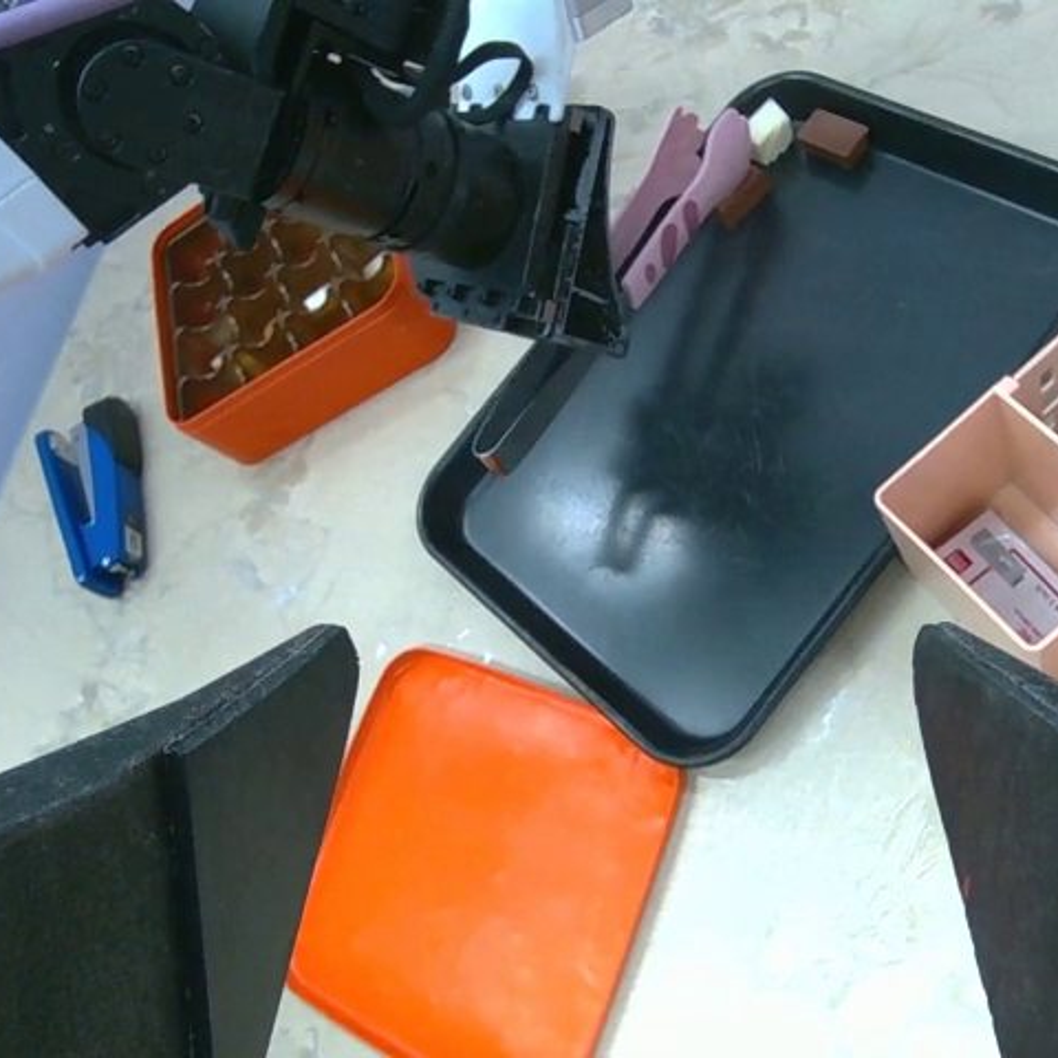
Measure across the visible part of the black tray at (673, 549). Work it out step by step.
Real span ≈ 34.1 cm
Edge pixels: (547, 659), (968, 133)
Span in the image = √((968 − 547)² + (659 − 133)²) = 674 px
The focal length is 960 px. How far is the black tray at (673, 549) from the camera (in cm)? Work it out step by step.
Distance = focal length × real span / span in the image = 960 × 34.1 / 674 = 48.6 cm
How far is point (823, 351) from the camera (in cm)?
49.8
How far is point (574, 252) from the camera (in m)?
0.41
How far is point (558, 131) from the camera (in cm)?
38.9
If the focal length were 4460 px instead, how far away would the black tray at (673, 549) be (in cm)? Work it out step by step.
Distance = focal length × real span / span in the image = 4460 × 34.1 / 674 = 225.6 cm
